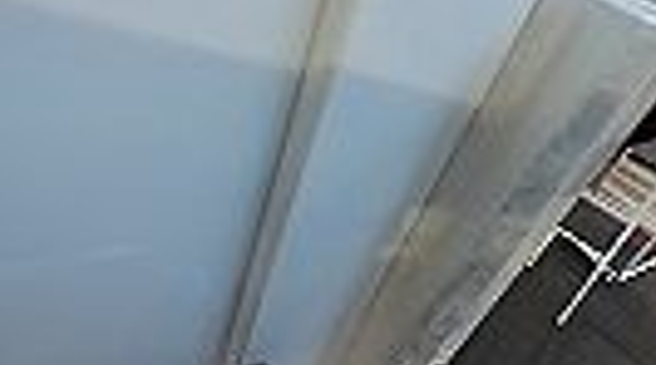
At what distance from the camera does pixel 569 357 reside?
146.9cm

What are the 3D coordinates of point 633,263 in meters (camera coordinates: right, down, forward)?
(1.377, 0.367, 1.982)

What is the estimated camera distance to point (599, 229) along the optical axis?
82.45 inches

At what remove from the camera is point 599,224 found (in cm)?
213.5

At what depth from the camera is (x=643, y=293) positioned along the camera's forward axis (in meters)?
1.840

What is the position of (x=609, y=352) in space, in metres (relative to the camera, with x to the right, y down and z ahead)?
(0.980, 0.594, 1.525)

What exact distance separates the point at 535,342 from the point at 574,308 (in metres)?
0.303

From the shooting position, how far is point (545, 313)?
1609mm

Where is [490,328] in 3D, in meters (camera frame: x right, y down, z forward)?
(0.554, 0.496, 1.493)

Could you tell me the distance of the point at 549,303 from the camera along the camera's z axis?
1.659m

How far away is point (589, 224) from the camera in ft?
6.943

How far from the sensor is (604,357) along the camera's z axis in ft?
4.934

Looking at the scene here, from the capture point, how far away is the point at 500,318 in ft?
5.045
